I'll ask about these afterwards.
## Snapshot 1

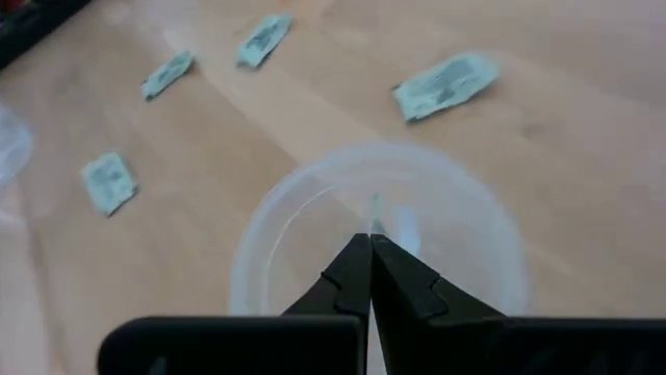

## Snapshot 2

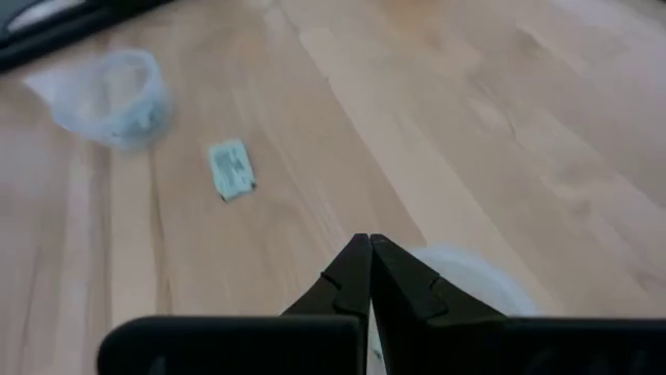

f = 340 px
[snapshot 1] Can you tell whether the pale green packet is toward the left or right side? right
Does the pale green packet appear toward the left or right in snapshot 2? left
